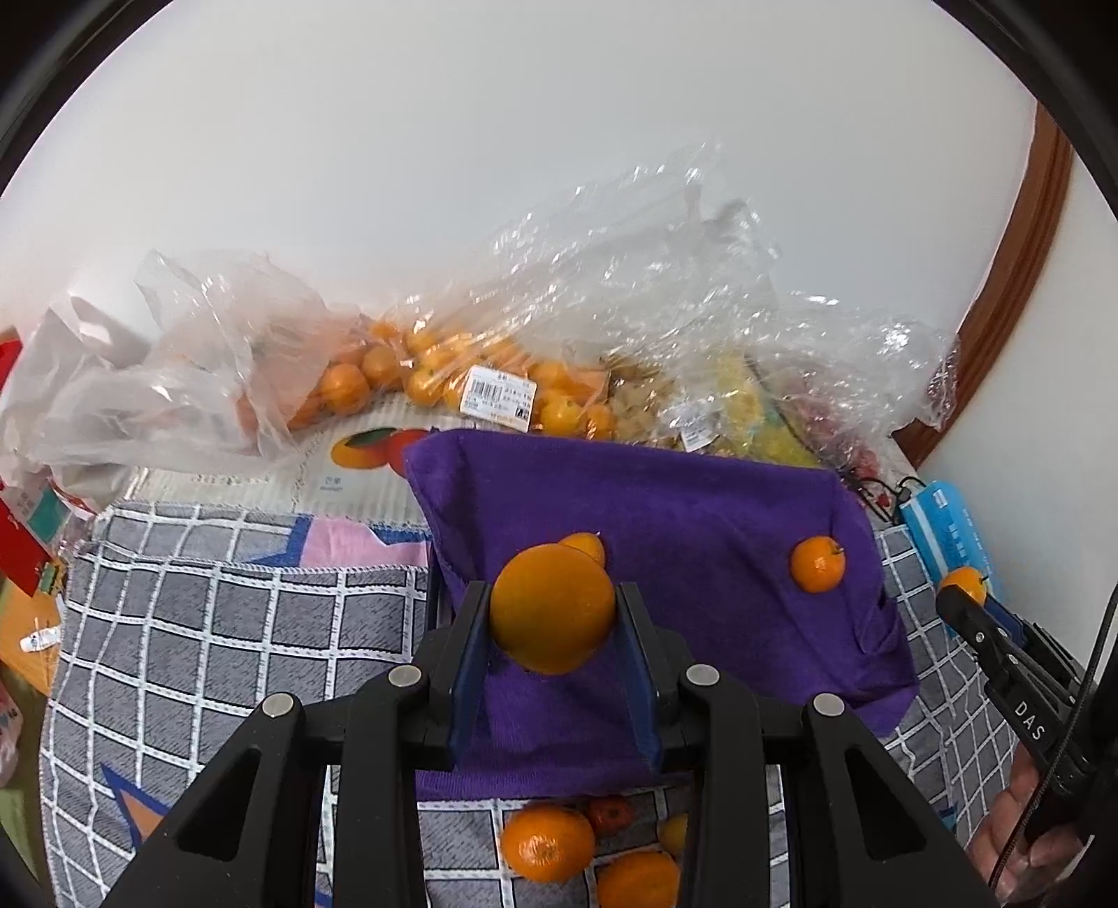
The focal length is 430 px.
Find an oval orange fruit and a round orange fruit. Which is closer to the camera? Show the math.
Oval orange fruit: pixel (553, 610), depth ≈ 10.0 cm
Round orange fruit: pixel (545, 843), depth ≈ 13.5 cm
Compare the depths: 10.0 < 13.5
Closer: oval orange fruit
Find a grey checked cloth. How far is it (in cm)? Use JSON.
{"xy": [300, 638], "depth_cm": 19.5}
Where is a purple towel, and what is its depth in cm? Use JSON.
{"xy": [704, 531], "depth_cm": 29.7}
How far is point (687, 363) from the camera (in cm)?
32.6
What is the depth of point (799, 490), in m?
0.316
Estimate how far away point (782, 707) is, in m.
0.067
